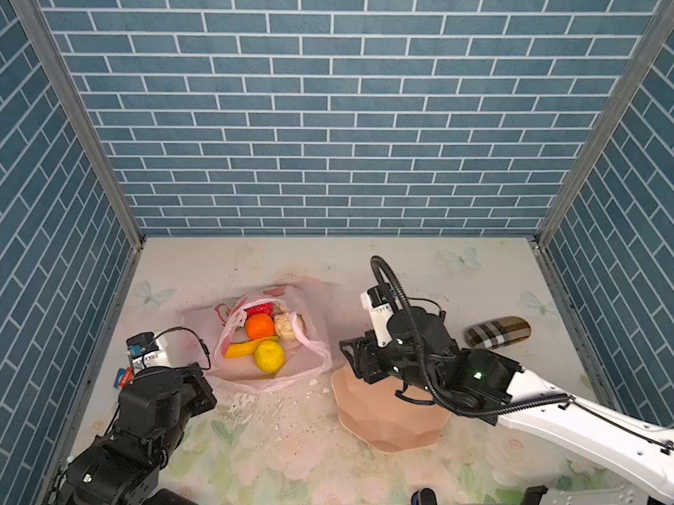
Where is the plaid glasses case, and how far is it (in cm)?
(496, 332), 99.2 cm
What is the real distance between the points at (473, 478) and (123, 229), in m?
1.075
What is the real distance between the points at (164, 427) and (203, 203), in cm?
78.1
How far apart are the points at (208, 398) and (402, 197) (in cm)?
77.1
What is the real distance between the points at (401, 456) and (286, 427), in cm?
23.9
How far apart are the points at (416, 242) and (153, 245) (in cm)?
75.8
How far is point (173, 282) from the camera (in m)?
1.128
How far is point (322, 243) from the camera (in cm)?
123.7
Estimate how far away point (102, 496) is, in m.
0.457
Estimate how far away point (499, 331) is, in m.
0.997
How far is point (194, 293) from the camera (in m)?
1.105
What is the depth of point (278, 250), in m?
1.212
